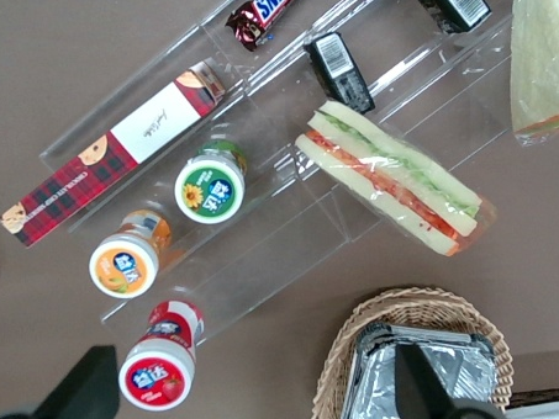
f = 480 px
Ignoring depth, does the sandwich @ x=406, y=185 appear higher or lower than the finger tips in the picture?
higher
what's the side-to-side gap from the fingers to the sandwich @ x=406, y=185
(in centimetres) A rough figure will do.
right by 9 cm
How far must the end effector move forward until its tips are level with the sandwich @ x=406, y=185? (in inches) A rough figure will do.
7 in
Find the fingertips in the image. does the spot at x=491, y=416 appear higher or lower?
lower
